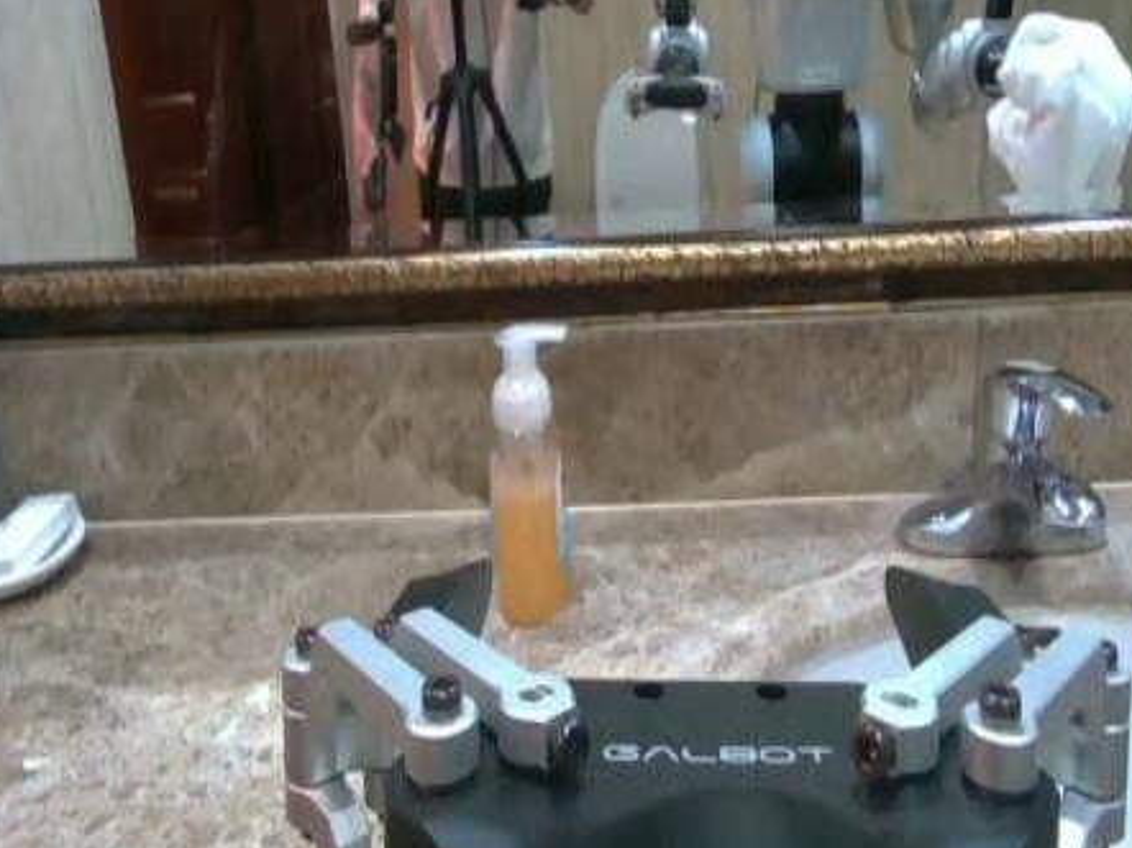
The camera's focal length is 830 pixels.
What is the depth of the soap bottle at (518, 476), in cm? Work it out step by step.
Physical size ~ 4.9 cm
Edge pixels: (490, 477), (559, 475)
Size in pixels = sqrt((559 - 490)**2 + (477 - 475)**2) = 69 px
Depth = focal length * physical size / size in pixels = 830 * 4.9 / 69 = 58.9 cm
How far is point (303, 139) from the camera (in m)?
1.97
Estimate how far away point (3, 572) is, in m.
0.62
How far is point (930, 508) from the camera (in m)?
0.64
